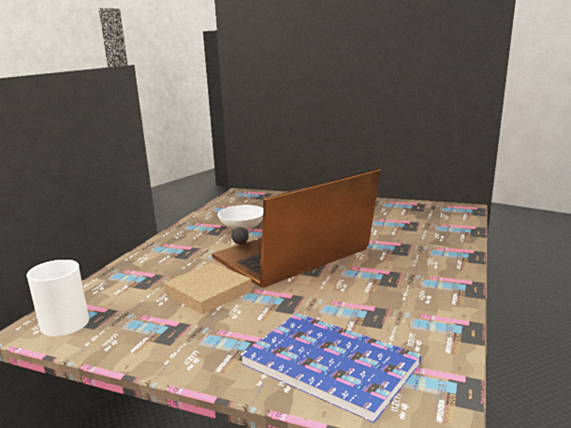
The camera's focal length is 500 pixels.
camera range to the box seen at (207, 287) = 94 cm
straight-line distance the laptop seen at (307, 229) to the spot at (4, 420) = 100 cm
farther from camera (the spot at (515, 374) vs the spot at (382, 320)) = the spot at (515, 374)
